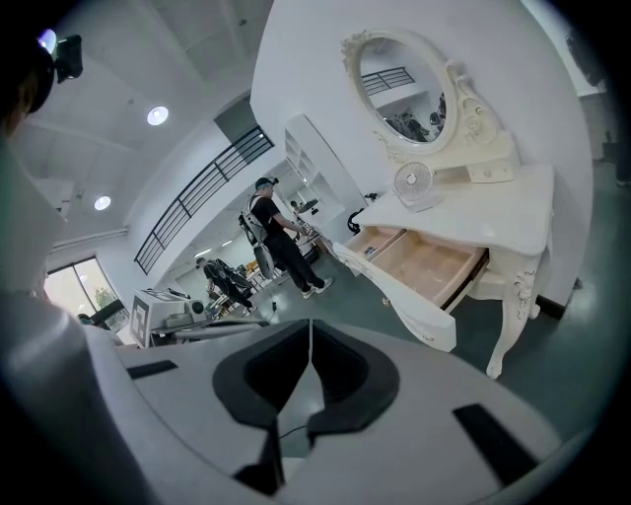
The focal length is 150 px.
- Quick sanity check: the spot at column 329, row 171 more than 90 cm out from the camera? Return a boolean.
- true
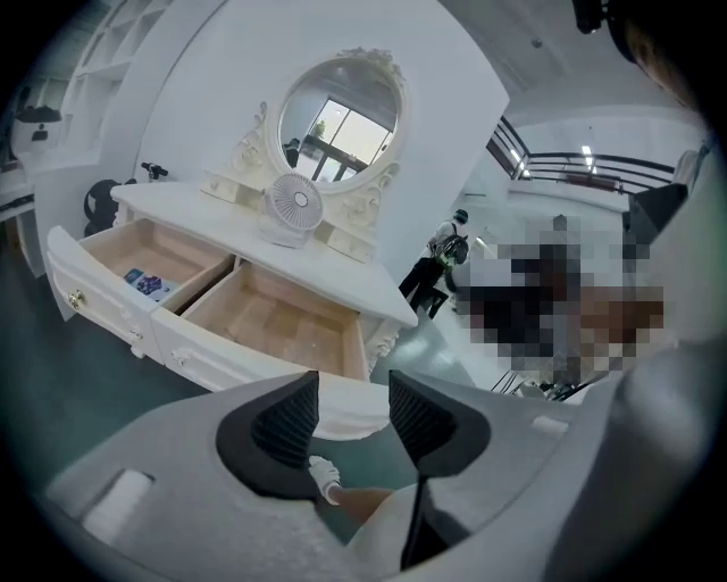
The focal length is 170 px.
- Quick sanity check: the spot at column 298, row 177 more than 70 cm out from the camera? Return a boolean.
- false
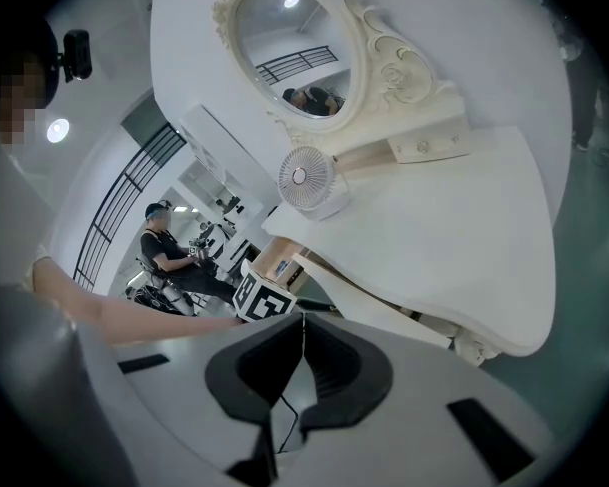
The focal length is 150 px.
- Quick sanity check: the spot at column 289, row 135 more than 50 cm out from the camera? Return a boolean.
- true
